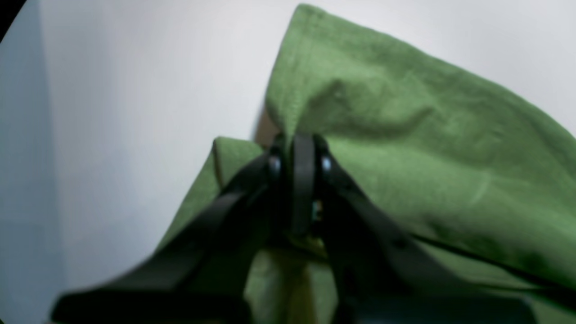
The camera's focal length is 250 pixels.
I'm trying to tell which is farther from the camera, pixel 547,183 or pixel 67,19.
pixel 67,19
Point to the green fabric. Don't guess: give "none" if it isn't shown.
427,157
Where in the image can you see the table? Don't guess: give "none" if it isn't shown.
135,90
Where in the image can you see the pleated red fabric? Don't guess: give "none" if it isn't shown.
none
